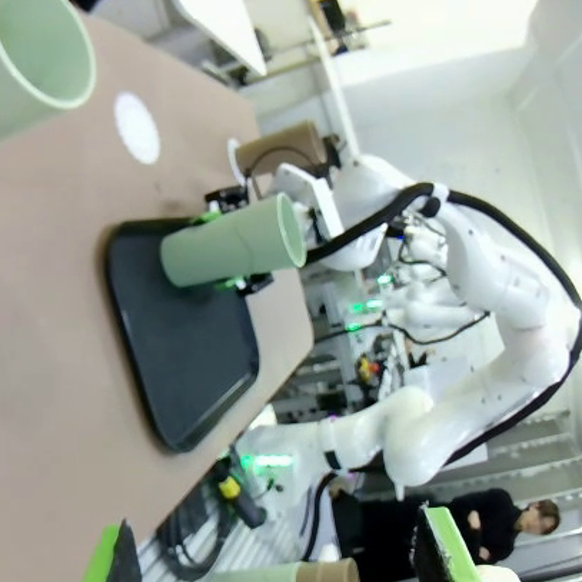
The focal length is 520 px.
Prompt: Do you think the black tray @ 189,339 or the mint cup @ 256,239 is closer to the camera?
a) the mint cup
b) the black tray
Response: a) the mint cup

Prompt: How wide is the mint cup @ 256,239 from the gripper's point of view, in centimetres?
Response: 7 centimetres

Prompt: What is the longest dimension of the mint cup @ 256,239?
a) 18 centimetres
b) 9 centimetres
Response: a) 18 centimetres

